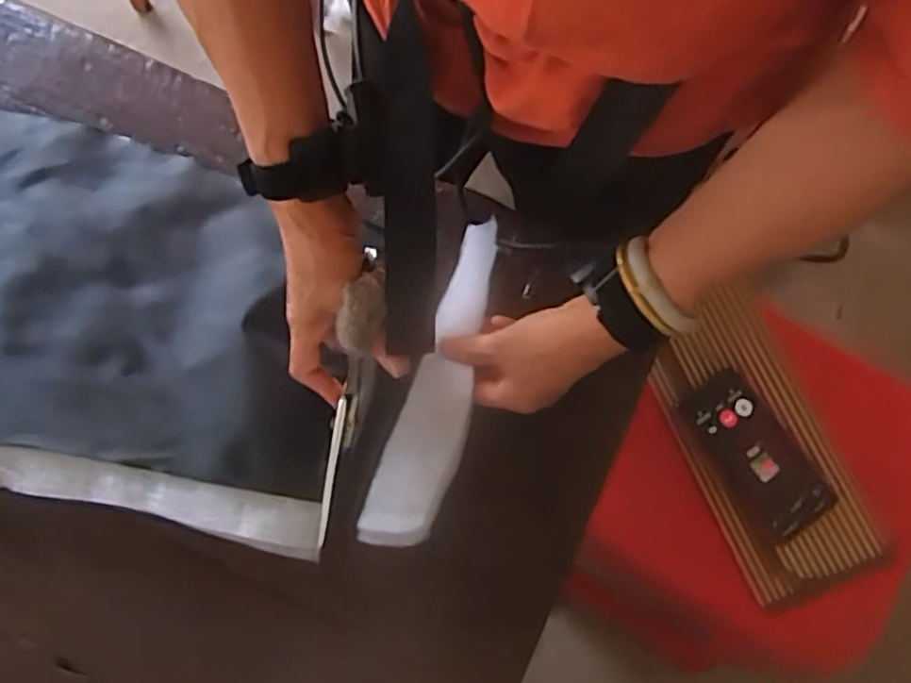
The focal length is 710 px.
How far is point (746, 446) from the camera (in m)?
0.692
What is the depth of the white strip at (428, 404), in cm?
51.1
